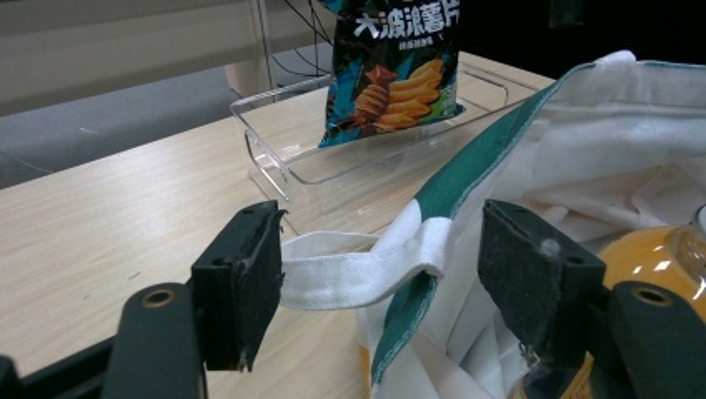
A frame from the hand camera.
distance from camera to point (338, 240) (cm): 27.8
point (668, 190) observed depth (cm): 26.7
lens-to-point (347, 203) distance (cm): 33.9
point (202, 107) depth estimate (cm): 189.7
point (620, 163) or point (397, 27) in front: point (620, 163)
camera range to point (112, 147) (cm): 161.1
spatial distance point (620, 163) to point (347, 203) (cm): 21.3
